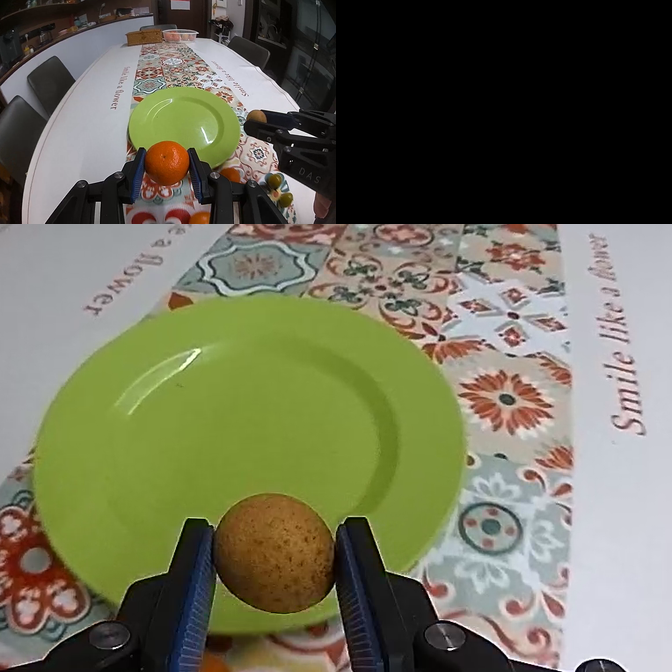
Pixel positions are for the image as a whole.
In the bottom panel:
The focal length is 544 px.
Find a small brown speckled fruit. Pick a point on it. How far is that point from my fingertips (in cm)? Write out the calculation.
Where the fingertips would meet: pixel (280, 536), depth ≈ 12.9 cm
Small brown speckled fruit: pixel (275, 564), depth ≈ 10.1 cm
Forward = object depth - fingertip depth = 10.1 - 12.9 = -2.8 cm
Right of the fingertips ≈ -0.1 cm
Down from the fingertips ≈ -0.2 cm
Distance = √(forward² + right² + down²) = √((-2.8)² + (-0.1)² + (-0.2)²) = 2.8 cm
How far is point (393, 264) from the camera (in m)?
0.410
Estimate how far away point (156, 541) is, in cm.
23.5
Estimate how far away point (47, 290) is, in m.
0.417
